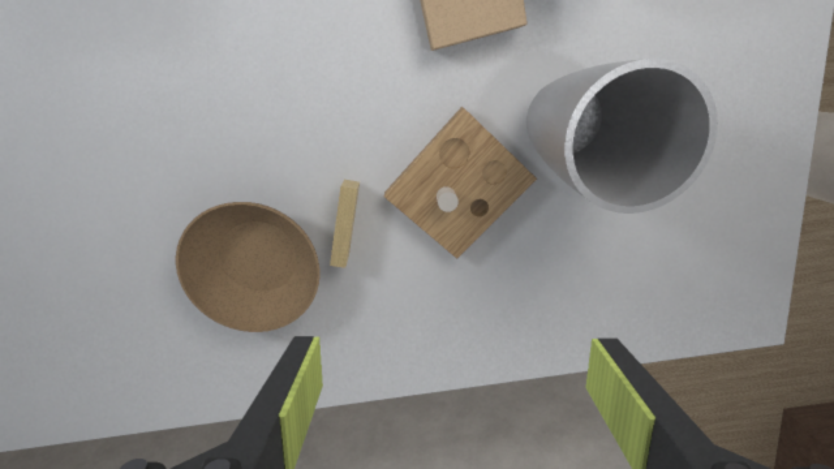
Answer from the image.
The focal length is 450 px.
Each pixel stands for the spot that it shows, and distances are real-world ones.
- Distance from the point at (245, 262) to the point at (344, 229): 9 centimetres
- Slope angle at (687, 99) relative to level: 89 deg
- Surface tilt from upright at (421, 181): 90 deg
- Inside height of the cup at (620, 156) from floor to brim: 11 centimetres
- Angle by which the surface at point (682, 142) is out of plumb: 2 deg
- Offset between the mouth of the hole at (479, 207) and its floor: 1 centimetre
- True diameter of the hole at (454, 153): 2 centimetres
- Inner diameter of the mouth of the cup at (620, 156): 7 centimetres
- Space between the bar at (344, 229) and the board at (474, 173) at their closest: 2 centimetres
